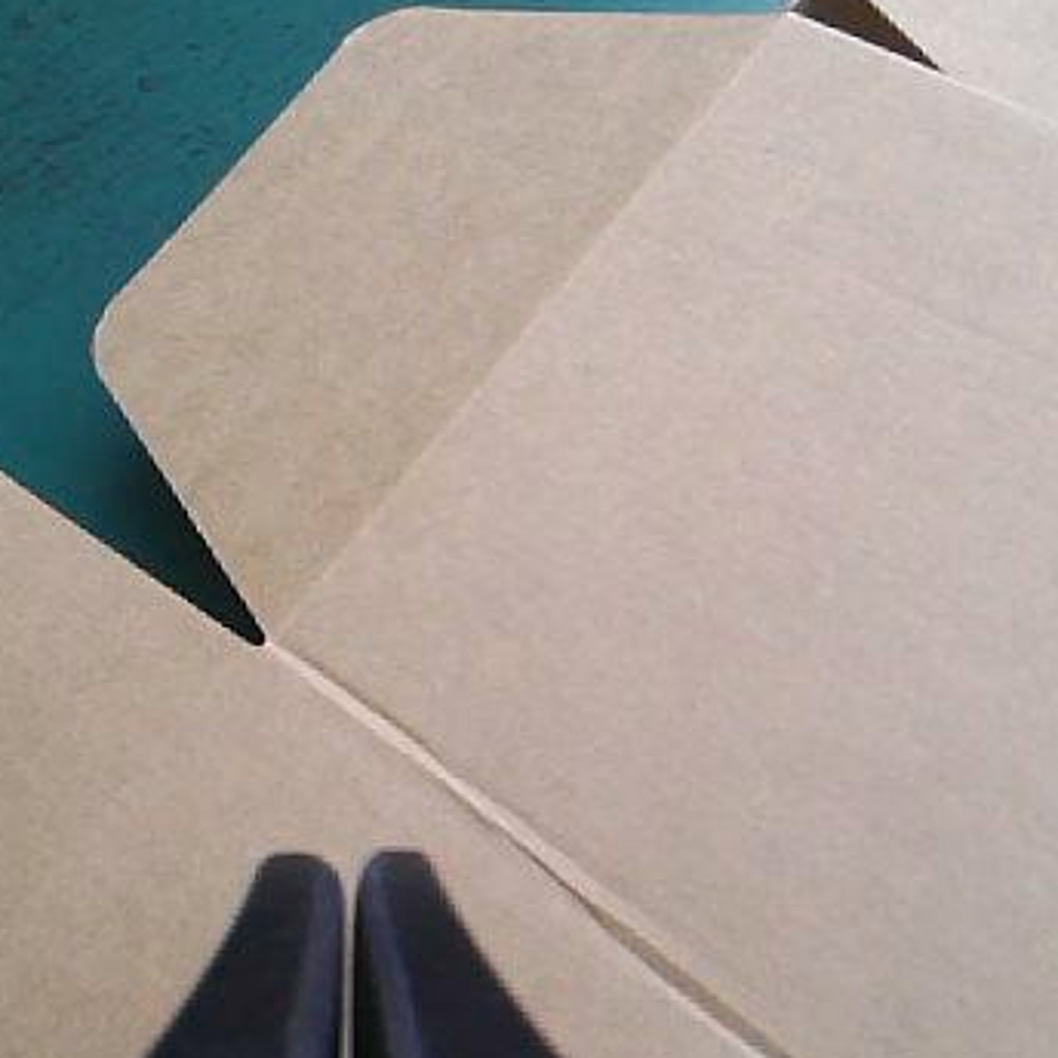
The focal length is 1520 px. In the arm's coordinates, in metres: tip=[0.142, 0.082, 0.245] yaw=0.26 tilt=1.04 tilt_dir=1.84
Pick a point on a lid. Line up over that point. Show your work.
Lid: at (813, 576)
Spot straight below the gripper: below the image
Offset right in the image: about 0.091 m
Offset up in the image: about 0.131 m
Image right, in the arm's axes = (cos(yaw), sin(yaw)) = (cos(0.26), sin(0.26)) = (0.966, 0.257)
Image up, in the arm's axes = (-sin(yaw), cos(yaw)) = (-0.257, 0.966)
Move = offset right * image right + offset up * image up = 0.091 * (0.966, 0.257) + 0.131 * (-0.257, 0.966) = (0.054, 0.150) m
Goal = tip + move = (0.142, 0.082) + (0.054, 0.150) = (0.196, 0.232) m
Length of the move = sqrt(0.054^2 + 0.150^2) = 0.159 m
Lined up before moving (within 0.02 m)? 0.159 >= 0.02, so no
